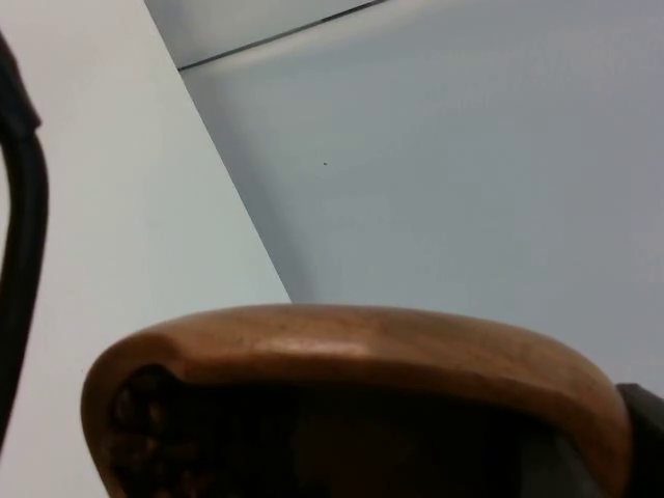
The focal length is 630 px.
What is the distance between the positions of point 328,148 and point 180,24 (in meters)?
0.16

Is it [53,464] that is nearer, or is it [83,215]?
[53,464]

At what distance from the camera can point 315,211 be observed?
58.0cm

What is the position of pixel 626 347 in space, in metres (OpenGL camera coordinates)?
(0.248, -0.067, -0.536)

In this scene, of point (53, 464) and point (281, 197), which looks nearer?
point (53, 464)

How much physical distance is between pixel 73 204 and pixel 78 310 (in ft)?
0.22

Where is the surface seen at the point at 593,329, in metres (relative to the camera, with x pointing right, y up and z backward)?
(0.222, -0.053, -0.537)

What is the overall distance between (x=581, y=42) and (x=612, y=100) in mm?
47

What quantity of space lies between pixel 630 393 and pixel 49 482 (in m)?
0.35

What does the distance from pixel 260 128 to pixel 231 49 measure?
0.224ft

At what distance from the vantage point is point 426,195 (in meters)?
0.52

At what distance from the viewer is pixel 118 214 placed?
1.424 ft

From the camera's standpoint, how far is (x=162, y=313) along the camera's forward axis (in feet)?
1.51

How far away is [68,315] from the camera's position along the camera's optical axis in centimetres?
39.2

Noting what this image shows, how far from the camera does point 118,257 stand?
16.92 inches

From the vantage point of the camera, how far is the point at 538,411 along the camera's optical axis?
0.09 m

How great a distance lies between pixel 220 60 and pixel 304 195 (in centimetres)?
13.4

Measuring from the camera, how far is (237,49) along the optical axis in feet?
1.69

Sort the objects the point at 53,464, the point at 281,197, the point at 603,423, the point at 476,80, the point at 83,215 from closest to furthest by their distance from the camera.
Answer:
the point at 603,423
the point at 53,464
the point at 83,215
the point at 476,80
the point at 281,197

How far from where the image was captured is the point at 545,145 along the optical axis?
1.537ft

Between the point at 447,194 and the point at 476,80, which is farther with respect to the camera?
the point at 447,194

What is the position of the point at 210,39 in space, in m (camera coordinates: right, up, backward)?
(-0.098, 0.186, -0.519)

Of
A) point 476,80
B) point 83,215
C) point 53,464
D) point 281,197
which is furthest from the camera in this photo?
point 281,197
